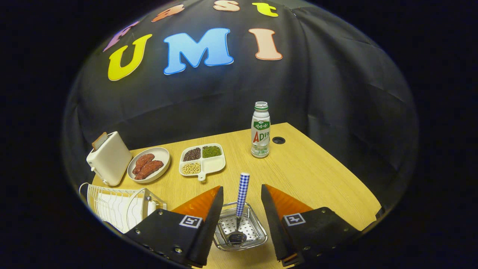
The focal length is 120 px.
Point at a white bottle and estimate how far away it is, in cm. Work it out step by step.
Position in the image: (261, 130)
Edge pixels: (251, 129), (270, 129)
Size in pixels = 270 − 251 = 19 px
True size ≈ 5.2 cm
Distance = focal length × true size / size in pixels = 120 × 5.2 / 19 = 32.8 cm
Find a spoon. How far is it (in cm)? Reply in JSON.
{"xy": [241, 200], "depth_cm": 13.0}
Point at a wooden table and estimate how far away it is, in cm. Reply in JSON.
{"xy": [310, 176], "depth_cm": 28.4}
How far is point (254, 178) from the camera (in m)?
0.307
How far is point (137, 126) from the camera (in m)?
0.463
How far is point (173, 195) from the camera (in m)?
0.257
